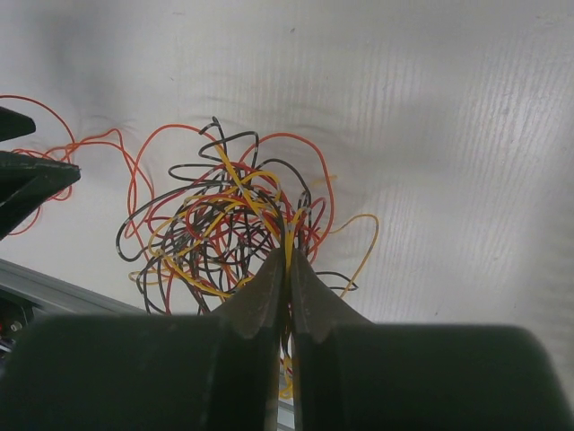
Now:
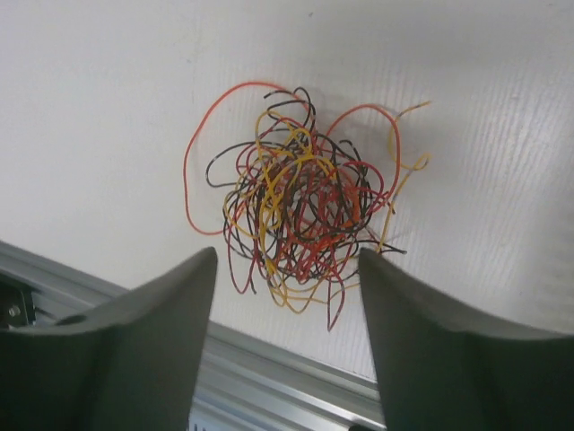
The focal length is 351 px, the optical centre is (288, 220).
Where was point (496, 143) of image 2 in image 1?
[486, 158]
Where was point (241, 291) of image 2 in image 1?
hidden
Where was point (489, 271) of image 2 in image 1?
[482, 285]
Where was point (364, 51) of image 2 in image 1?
[349, 67]
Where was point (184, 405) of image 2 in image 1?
on the gripper
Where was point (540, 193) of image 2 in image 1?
[532, 208]
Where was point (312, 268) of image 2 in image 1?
moved
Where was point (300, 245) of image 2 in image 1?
moved
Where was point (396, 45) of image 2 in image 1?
[382, 60]
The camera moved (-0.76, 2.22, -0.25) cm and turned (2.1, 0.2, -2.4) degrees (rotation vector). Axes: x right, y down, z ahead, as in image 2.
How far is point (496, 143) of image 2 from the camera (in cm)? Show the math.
In image 1: (486, 158)
Lens distortion: small
Corrected for the turn = (486, 158) rotated by (-2.1, -0.2, 2.4) degrees = (485, 180)
Parallax in y = 180 - 143 = 37 px
Pixels from centre = 180 - 220 = -40 px
Depth = (focal length * move down - pixels from centre * move ahead) / parallax = (351 * 2.22 - (-40) * (-0.25)) / 37 = (779.22 - 10) / 37 = 769.22 / 37 = 20.8 cm
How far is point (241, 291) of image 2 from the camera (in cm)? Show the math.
In image 1: hidden, so can't triangulate
Depth by eye: about 30.7 cm
